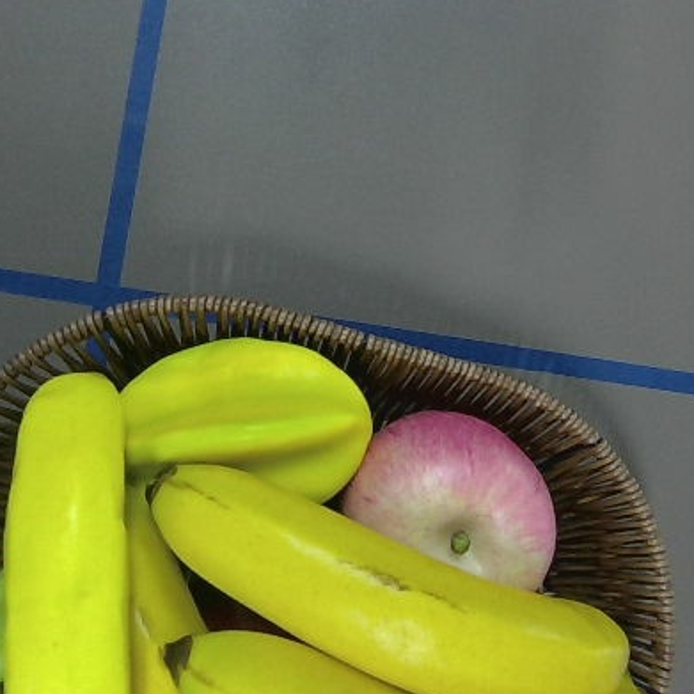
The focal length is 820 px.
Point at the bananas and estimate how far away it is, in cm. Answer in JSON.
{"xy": [380, 574], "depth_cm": 26.1}
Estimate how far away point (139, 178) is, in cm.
36.2
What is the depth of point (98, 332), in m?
0.322
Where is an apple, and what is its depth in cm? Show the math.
Pixel: (451, 496)
Endpoints: (369, 449), (555, 533)
Span in pixels = √((555 - 369)² + (533 - 449)²) = 204 px
True span ≈ 7.6 cm
Depth = focal length · true span / span in pixels = 820 · 7.6 / 204 = 30.5 cm
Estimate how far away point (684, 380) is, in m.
0.389
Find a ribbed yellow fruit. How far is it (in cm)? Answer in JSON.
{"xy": [247, 414], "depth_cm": 29.5}
